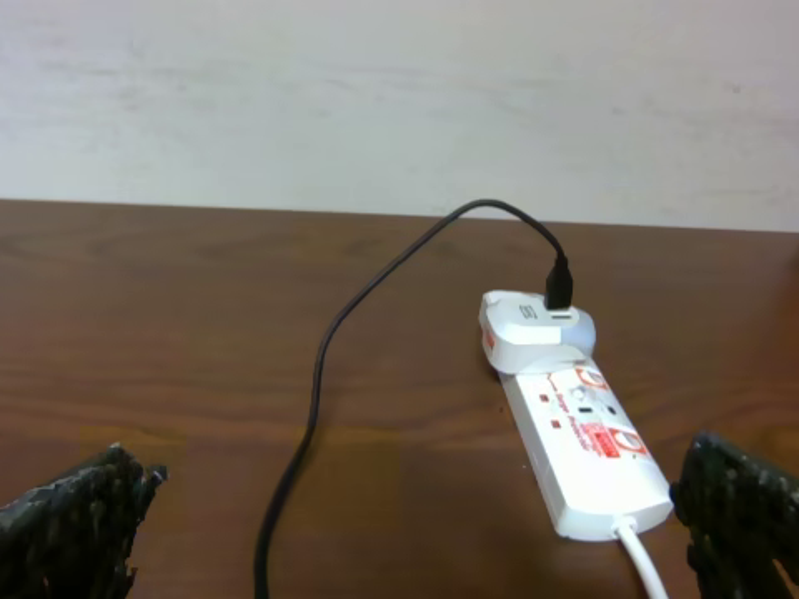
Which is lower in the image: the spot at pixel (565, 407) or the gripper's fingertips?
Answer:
The gripper's fingertips are lower in the image.
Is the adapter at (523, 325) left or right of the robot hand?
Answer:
Right, as far as I can tell.
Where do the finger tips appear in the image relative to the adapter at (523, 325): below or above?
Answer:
In the image, the finger tips are below the adapter at (523, 325).
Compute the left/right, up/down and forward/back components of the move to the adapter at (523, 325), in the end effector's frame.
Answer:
Shift 0.082 m to the right, 0.090 m down and 0.238 m forward.
